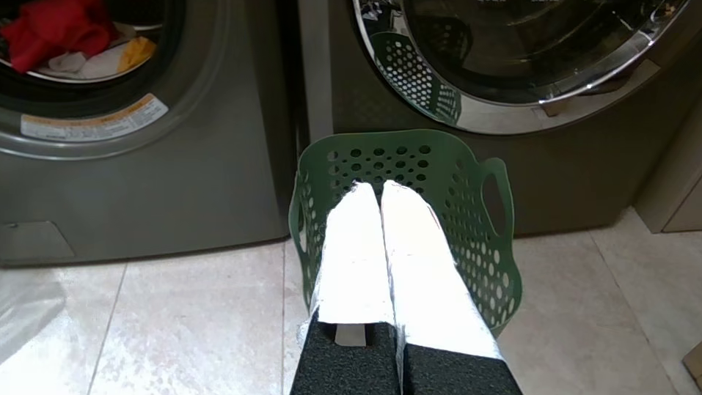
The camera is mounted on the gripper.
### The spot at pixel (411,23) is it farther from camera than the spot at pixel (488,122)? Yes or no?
No.

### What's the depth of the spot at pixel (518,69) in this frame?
75.0 centimeters.

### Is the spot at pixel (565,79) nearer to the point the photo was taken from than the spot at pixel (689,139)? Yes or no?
Yes.

